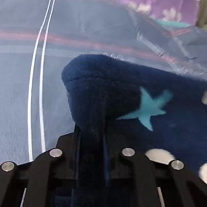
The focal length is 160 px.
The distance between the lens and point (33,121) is 6.4 inches.
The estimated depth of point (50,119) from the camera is 6.8 inches.
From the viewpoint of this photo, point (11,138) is 5.5 inches away.
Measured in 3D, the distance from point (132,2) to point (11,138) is 38.3 inches.
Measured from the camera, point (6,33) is 9.3 inches away.
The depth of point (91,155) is 3.8 inches.
